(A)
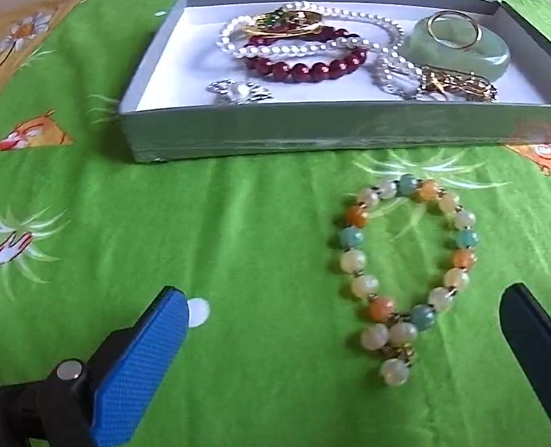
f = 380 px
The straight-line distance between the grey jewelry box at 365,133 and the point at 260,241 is 2.9 inches.
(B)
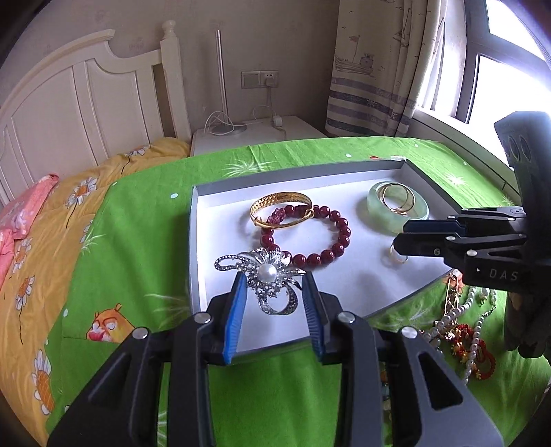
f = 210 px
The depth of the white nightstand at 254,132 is 31.0 inches.
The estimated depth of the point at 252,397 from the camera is 4.0 inches.
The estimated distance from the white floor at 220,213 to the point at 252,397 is 6.8 inches.
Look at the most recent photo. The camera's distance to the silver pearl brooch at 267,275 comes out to 4.7 inches.
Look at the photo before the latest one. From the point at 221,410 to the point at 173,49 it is 9.0 inches.
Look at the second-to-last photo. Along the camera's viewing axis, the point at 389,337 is 5.0 inches out.
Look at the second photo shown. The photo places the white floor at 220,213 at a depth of 8.5 inches.
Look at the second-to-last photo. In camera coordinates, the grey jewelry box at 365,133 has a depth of 6.9 inches.
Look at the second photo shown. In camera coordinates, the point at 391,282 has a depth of 6.1 inches.
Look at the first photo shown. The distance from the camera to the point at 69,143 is 8.0 inches.
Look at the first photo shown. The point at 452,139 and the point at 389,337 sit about 4.5 inches from each other.
